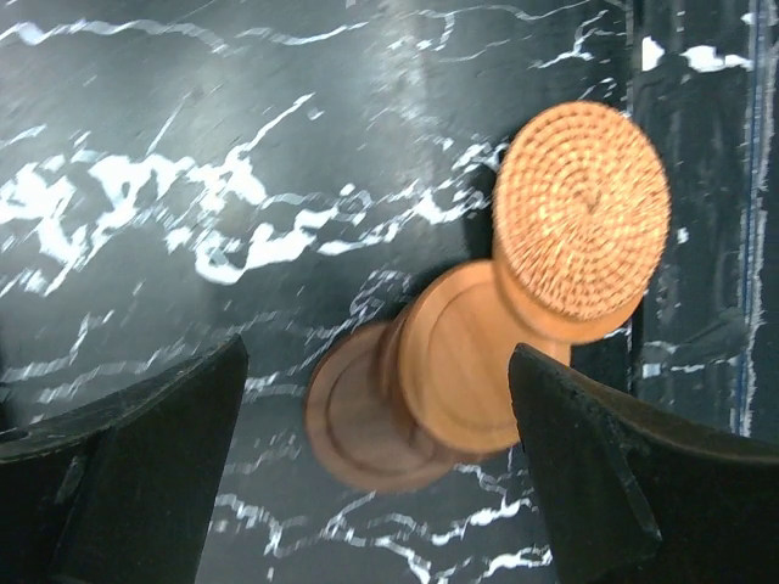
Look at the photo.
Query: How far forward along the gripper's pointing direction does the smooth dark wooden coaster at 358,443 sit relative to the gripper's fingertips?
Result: approx. 1.3 centimeters
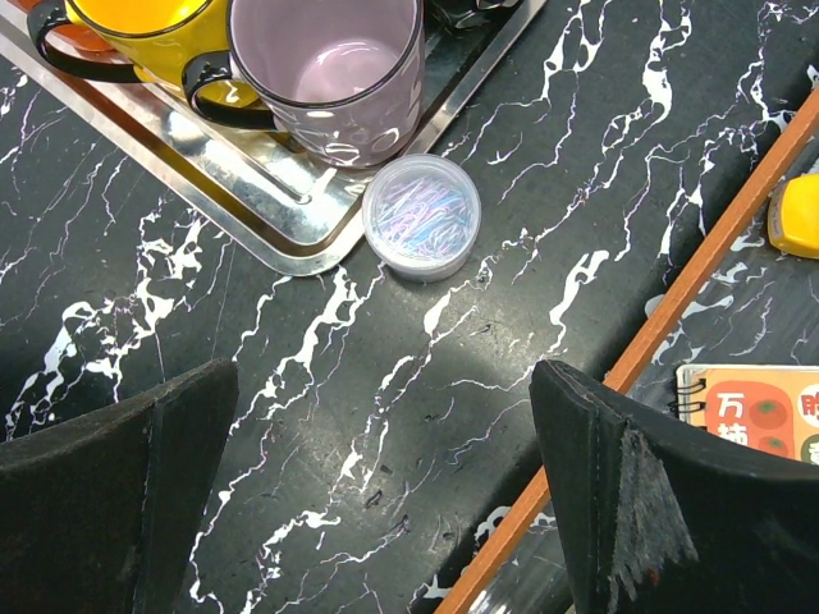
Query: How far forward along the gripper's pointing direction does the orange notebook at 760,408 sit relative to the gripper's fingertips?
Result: approx. 4.1 centimeters
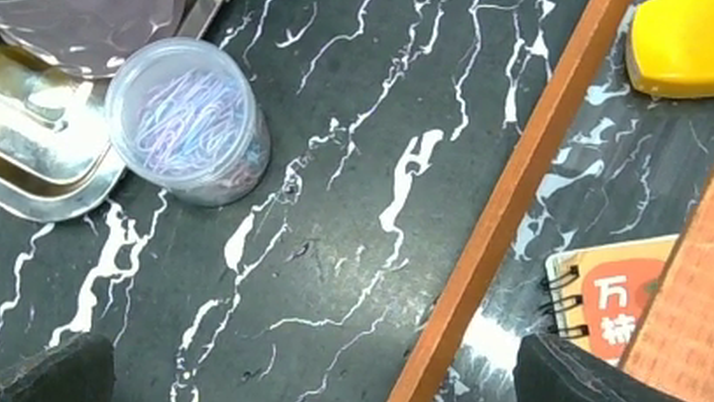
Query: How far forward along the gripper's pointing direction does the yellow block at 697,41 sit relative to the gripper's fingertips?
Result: approx. 17.2 centimeters
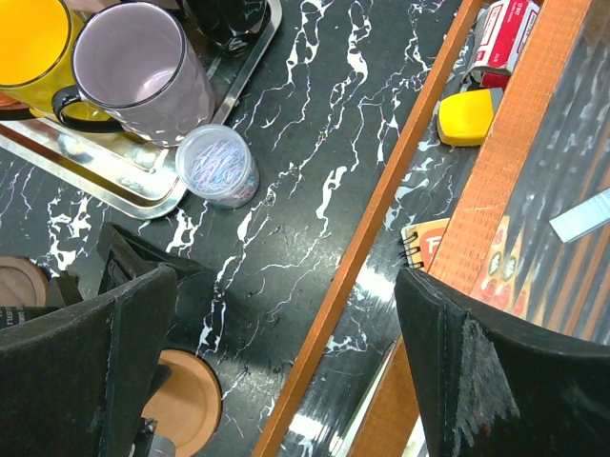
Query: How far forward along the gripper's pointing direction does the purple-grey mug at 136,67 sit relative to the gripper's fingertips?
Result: approx. 24.8 centimeters
